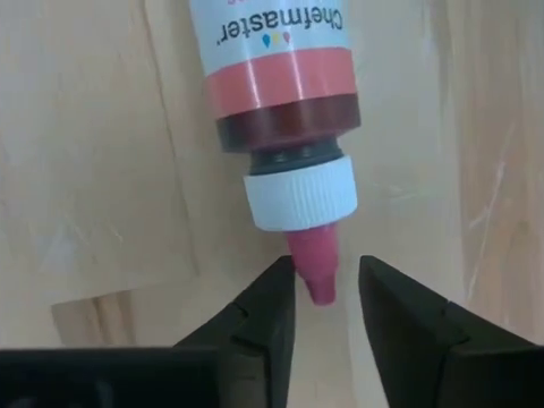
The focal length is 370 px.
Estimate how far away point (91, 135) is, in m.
0.101
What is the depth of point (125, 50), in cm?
9.8
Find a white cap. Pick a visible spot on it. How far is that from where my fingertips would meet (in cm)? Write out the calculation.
Where the fingertips would meet: at (327, 268), depth ≈ 10.9 cm
White cap: at (303, 198), depth ≈ 8.5 cm
Ahead = object depth − fingertip depth = 8.5 − 10.9 = -2.4 cm
Right of the fingertips ≈ -0.8 cm
Down from the fingertips ≈ -2.0 cm
Total distance = √(ahead² + right² + down²) = √((-2.4)² + (-0.8)² + (-2.0)²) = 3.2 cm
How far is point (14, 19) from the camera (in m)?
0.093
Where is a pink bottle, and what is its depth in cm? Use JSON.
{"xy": [272, 41], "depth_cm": 7.6}
